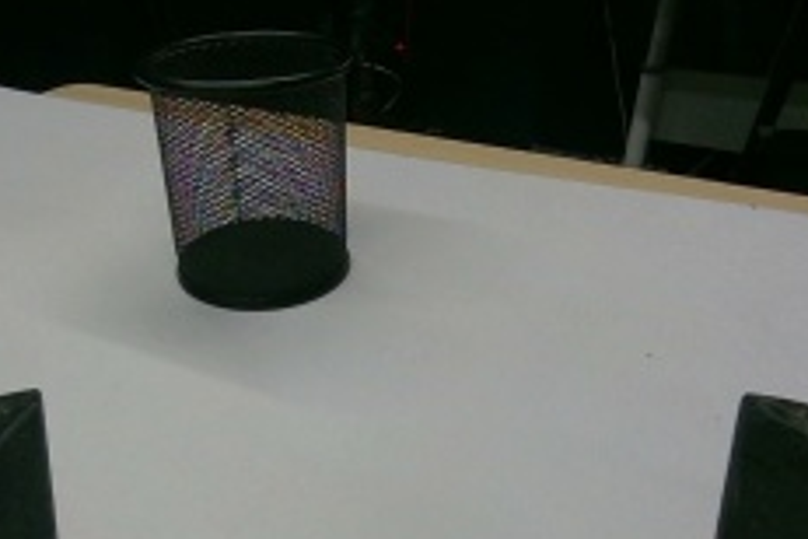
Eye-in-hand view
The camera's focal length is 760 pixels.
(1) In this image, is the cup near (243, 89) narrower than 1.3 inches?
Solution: no
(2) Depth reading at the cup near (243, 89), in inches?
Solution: 11.0 inches
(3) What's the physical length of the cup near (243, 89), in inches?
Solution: 4.9 inches
